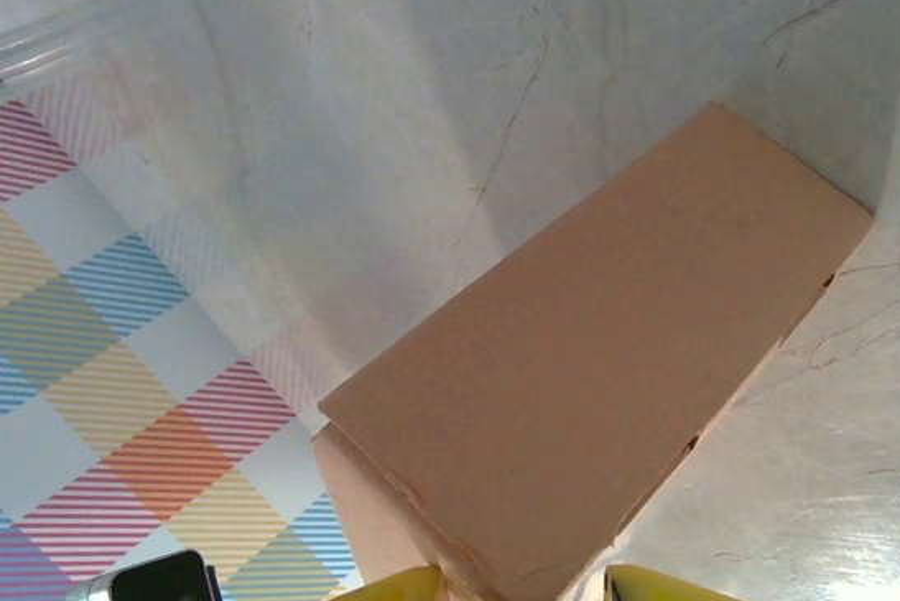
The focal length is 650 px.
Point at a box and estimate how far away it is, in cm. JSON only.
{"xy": [491, 450], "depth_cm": 8.6}
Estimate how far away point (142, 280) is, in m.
0.690
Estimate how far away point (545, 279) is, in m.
0.100
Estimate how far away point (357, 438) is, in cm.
8.5
